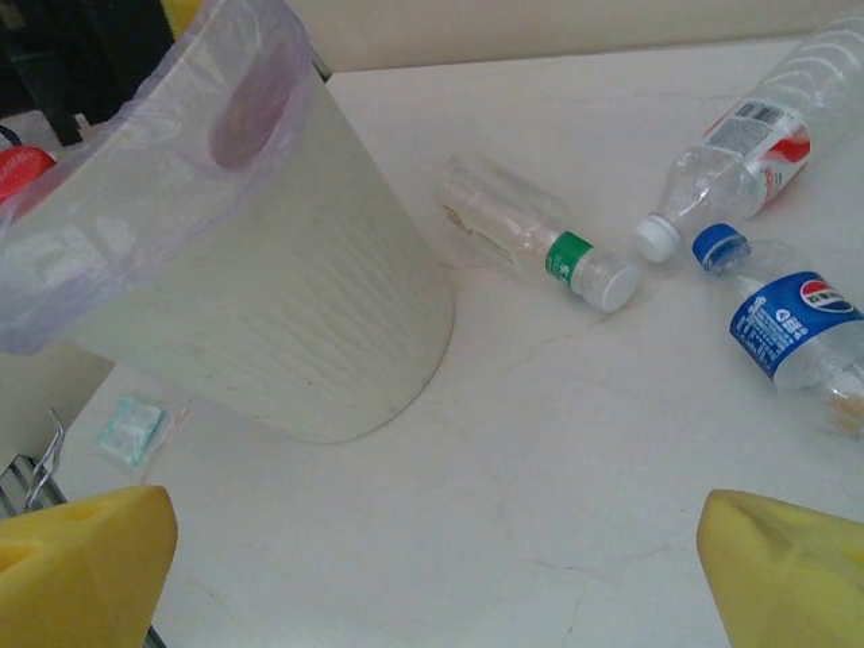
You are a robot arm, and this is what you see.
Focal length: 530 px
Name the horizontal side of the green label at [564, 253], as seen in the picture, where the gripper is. Left
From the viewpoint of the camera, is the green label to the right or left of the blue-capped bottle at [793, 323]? Left
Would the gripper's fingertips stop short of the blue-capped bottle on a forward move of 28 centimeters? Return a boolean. False
